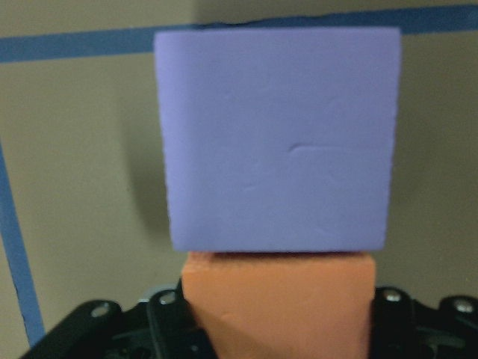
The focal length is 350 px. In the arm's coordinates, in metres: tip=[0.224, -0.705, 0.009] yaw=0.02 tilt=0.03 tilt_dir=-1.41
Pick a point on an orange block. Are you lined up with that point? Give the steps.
Orange block: pixel (278, 300)
Where the gripper would land: (270, 263)
Offset right in the image: about 0.000 m
Offset up in the image: about 0.015 m, after correcting for the viewing angle (in raw pixels, the point is below the landing spot)
Image right, in the arm's axes = (cos(yaw), sin(yaw)) = (cos(0.02), sin(0.02)) = (1.000, 0.020)
Image up, in the arm's axes = (-sin(yaw), cos(yaw)) = (-0.020, 1.000)
Move = offset right * image right + offset up * image up = 0.000 * (1.000, 0.020) + 0.015 * (-0.020, 1.000) = (0.000, 0.015) m
Goal = tip + move = (0.224, -0.705) + (0.000, 0.015) = (0.224, -0.690) m
Length of the move = sqrt(0.000^2 + 0.015^2) = 0.015 m
Lined up (within 0.02 m)? 0.015 < 0.02, so yes
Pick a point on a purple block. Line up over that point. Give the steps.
Purple block: pixel (277, 138)
Where the gripper would land: (270, 263)
Offset right in the image: about 0.000 m
Offset up in the image: about 0.063 m
Image right, in the arm's axes = (cos(yaw), sin(yaw)) = (cos(0.02), sin(0.02)) = (1.000, 0.020)
Image up, in the arm's axes = (-sin(yaw), cos(yaw)) = (-0.020, 1.000)
Move = offset right * image right + offset up * image up = 0.000 * (1.000, 0.020) + 0.063 * (-0.020, 1.000) = (-0.001, 0.063) m
Goal = tip + move = (0.224, -0.705) + (-0.001, 0.063) = (0.223, -0.642) m
Length of the move = sqrt((-0.001)^2 + 0.063^2) = 0.063 m
Lined up before the move (within 0.02 m)? 0.063 >= 0.02, so no
